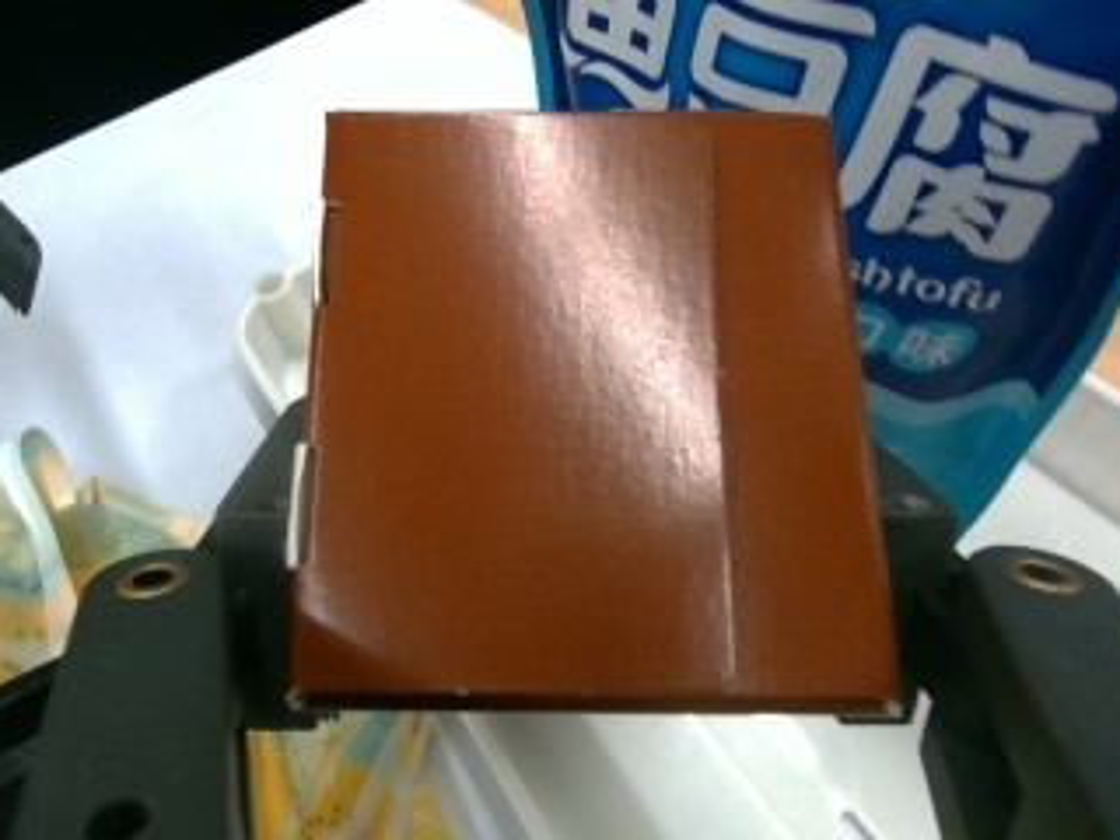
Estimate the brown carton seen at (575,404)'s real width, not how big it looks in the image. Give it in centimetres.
5.7 cm
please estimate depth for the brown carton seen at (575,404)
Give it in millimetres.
78 mm
